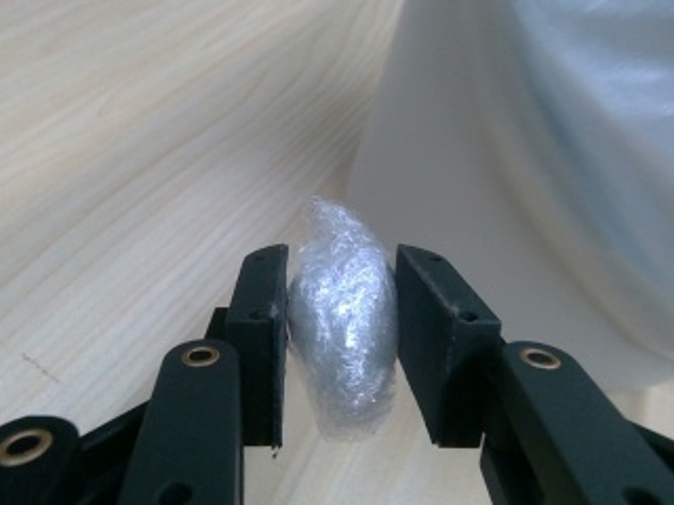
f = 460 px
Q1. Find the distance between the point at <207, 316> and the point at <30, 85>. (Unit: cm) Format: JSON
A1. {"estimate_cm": 18.8}

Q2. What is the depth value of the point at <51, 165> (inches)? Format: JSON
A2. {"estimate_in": 8.9}

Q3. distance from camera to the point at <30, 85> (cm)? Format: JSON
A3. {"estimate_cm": 25.6}

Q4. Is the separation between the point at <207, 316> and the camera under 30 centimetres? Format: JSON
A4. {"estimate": true}

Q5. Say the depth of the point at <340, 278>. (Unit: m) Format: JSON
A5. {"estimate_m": 0.095}

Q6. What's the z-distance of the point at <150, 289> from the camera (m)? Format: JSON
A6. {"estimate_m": 0.199}

